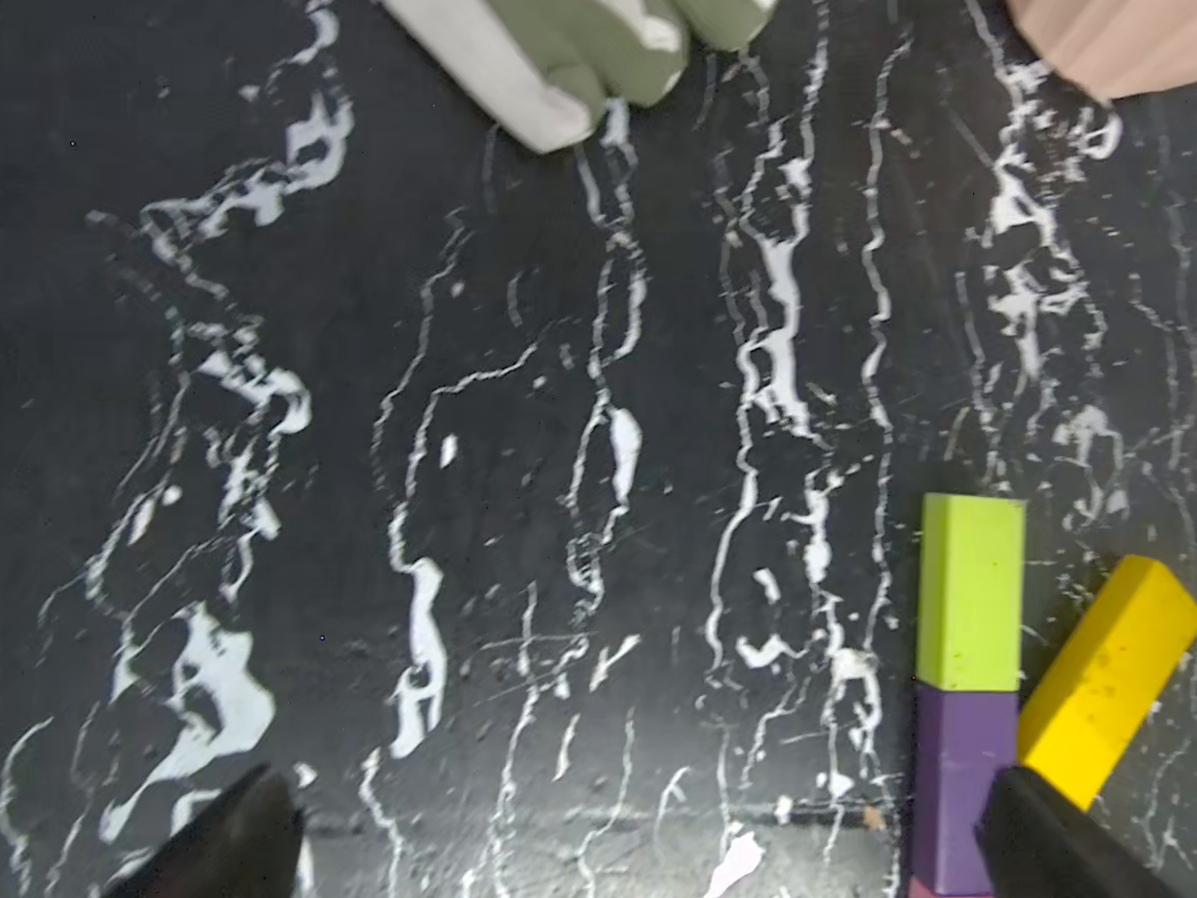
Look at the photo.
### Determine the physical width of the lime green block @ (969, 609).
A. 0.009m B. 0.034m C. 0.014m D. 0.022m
B

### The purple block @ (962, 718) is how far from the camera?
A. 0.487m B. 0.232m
B

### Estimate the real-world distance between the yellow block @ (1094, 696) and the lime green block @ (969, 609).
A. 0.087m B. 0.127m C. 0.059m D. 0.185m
C

